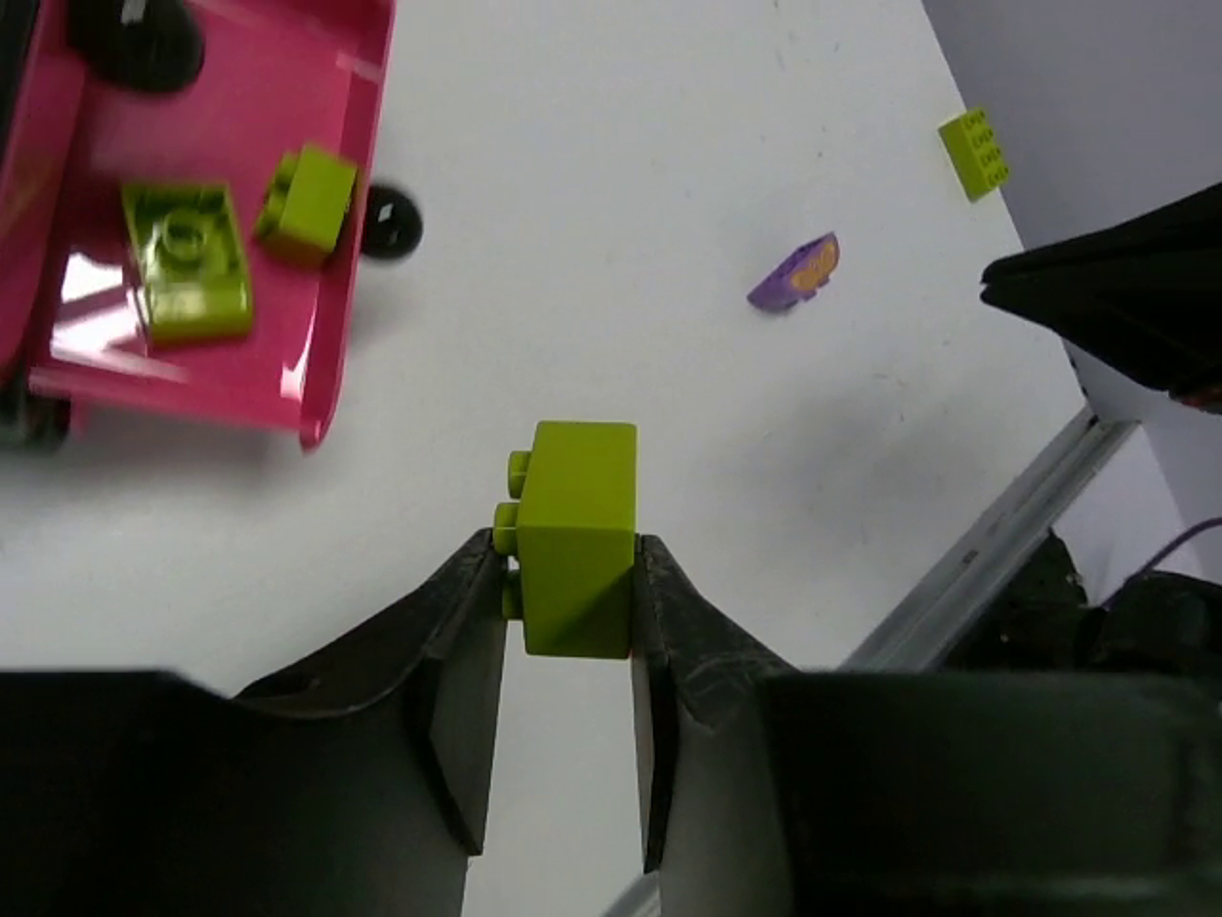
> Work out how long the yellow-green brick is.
4.6 centimeters.
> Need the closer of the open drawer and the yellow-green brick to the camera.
The yellow-green brick.
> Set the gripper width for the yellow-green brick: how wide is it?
2.5 centimeters.
